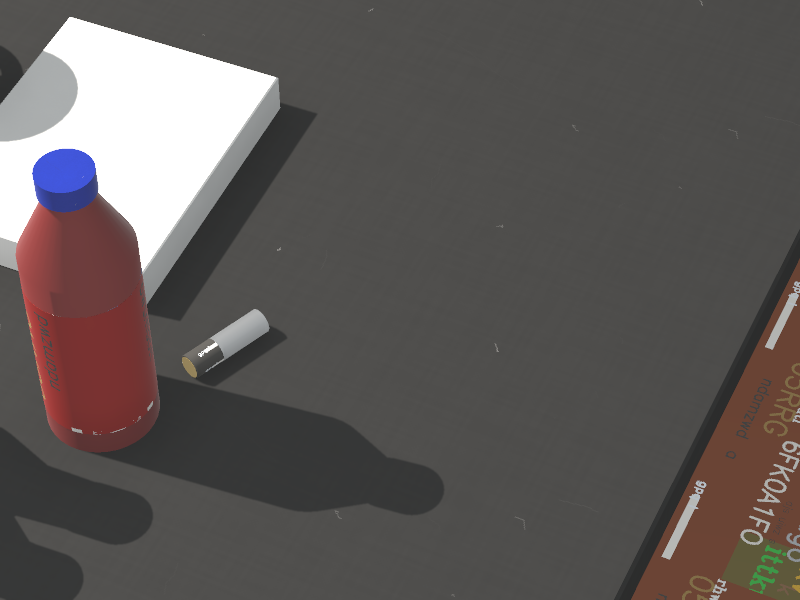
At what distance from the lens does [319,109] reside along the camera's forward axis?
4.556 ft

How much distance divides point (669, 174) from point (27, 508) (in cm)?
42.0

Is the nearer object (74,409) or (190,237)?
(74,409)

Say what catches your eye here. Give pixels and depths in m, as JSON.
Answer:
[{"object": "box", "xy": [133, 132], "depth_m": 1.340}]

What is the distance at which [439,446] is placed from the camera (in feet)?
3.99

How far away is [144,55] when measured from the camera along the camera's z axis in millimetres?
1384

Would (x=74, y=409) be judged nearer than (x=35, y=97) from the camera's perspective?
Yes

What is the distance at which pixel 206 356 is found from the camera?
1243 mm

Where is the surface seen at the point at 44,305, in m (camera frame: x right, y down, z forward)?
(-0.173, 0.003, 1.137)

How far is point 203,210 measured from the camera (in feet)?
4.34

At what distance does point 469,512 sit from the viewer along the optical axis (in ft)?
3.90

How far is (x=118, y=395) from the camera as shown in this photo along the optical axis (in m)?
1.19

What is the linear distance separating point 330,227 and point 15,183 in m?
0.18

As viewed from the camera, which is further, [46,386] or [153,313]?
[153,313]

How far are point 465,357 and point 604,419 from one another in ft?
0.28

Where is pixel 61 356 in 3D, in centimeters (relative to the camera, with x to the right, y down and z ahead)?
(-16.9, 2.8, 116.2)

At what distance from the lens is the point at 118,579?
116.3 cm

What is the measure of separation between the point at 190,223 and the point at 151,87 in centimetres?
10.2
